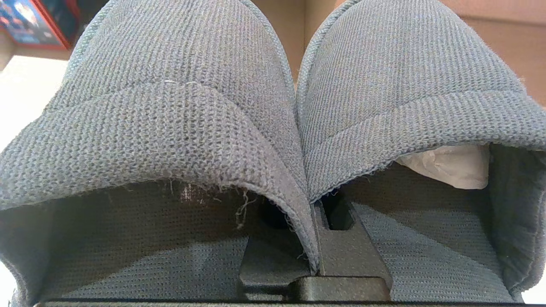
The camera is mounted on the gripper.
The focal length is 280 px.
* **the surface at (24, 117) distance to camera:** 0.725 meters
